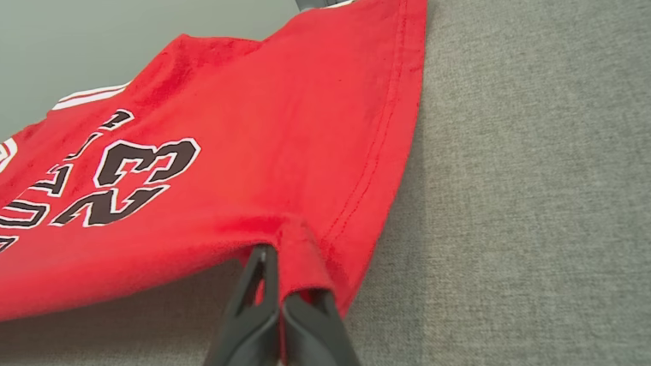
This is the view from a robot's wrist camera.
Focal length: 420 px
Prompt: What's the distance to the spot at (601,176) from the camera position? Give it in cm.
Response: 17.6 cm.

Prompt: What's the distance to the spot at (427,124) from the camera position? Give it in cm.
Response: 22.0 cm.

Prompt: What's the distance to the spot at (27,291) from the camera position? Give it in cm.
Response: 17.2 cm.

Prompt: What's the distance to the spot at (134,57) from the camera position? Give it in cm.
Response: 64.5 cm.

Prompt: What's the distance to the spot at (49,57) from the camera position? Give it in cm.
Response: 64.0 cm.

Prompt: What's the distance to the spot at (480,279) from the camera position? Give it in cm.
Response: 16.4 cm.

